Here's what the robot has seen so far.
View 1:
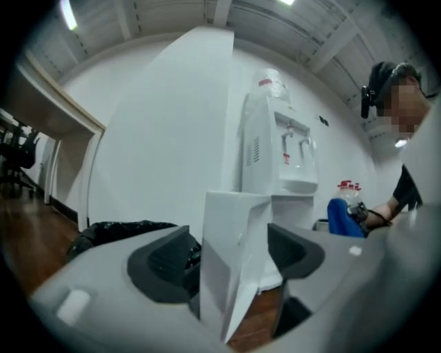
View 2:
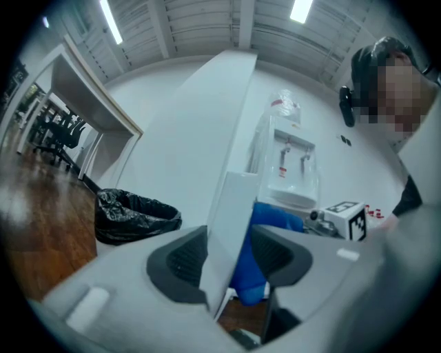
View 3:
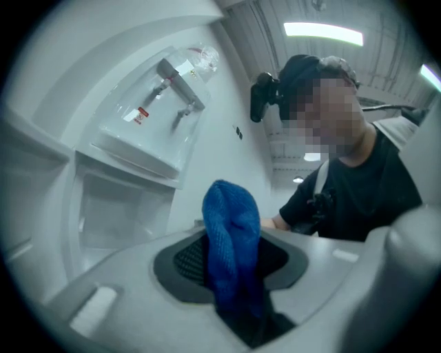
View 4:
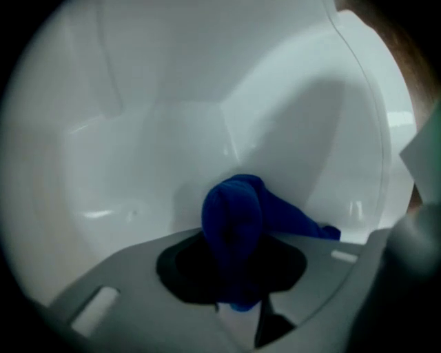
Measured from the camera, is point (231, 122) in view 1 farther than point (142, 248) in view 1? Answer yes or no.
Yes
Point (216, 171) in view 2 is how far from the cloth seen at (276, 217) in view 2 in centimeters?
32.7 centimeters
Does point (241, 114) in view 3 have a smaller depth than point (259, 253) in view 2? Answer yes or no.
No
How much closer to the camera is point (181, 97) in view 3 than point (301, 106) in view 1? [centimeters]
57.1 centimeters
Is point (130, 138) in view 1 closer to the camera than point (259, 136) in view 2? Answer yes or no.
Yes
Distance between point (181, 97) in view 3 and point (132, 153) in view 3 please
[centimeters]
28.4 centimeters
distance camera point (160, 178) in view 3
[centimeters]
25.7 centimeters
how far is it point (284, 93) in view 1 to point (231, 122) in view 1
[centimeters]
39.2 centimeters
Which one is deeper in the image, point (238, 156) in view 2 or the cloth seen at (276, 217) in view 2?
Point (238, 156) in view 2
